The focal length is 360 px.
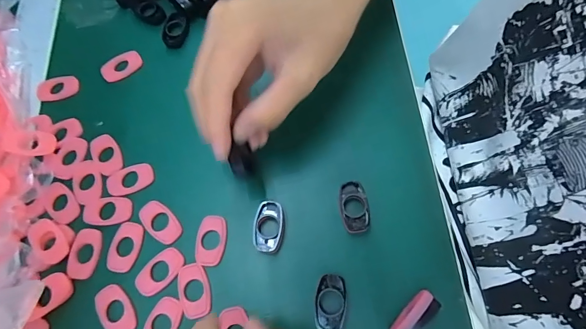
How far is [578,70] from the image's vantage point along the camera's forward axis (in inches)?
9.53

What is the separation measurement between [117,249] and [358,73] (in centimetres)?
21.3

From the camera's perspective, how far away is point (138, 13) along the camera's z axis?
12.11 inches

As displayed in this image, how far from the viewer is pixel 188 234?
0.784 ft

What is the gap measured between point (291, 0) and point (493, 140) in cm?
22.9

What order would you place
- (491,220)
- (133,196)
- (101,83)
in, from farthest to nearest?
(491,220), (101,83), (133,196)

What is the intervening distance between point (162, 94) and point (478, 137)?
0.287 m

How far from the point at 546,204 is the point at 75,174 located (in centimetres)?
36.5

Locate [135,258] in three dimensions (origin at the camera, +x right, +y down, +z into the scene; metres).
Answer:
(-0.102, 0.061, 0.232)

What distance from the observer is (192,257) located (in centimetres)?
23.2

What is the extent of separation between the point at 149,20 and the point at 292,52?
0.179 meters

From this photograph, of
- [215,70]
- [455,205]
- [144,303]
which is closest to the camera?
[215,70]

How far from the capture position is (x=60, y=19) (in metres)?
0.317

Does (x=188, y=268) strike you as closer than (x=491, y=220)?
Yes

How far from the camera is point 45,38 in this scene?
1.020 feet

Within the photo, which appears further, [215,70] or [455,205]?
[455,205]

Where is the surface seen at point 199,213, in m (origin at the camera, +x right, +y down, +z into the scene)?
(-0.065, 0.034, 0.249)

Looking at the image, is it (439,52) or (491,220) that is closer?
(491,220)

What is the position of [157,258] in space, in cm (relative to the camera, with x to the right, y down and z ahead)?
(-8.8, 6.1, 23.2)

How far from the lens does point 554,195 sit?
11.19 inches

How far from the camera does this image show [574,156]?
0.867 ft

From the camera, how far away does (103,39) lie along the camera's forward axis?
0.996 feet

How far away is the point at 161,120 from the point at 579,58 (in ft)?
0.973
